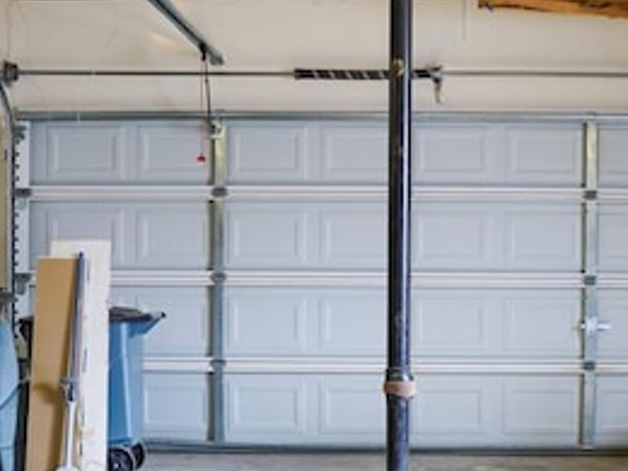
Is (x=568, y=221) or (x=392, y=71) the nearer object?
(x=392, y=71)

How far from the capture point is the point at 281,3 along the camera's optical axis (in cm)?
655

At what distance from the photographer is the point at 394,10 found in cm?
417

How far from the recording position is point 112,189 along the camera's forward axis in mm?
6603

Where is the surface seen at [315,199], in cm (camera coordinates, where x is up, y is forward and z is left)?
(25, 643, -2)

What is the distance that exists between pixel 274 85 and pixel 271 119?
0.25 meters

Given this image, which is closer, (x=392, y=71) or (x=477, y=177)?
(x=392, y=71)

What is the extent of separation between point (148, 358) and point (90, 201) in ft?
3.82

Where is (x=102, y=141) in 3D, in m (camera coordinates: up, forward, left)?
(0.65, 6.63, 1.45)

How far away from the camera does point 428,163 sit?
6360 millimetres

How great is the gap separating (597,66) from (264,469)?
11.6ft

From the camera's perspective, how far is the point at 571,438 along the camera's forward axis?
623cm

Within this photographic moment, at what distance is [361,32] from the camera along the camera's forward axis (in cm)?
648

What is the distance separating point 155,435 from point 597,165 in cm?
359

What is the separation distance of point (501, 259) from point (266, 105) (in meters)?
1.94

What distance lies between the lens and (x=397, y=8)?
13.7 ft

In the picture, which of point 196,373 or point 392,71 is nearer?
point 392,71

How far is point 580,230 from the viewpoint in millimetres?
6271

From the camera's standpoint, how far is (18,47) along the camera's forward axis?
6.74 metres

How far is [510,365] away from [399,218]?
98.6 inches

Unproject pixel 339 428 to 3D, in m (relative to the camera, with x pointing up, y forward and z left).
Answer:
(-1.33, 6.36, -0.18)
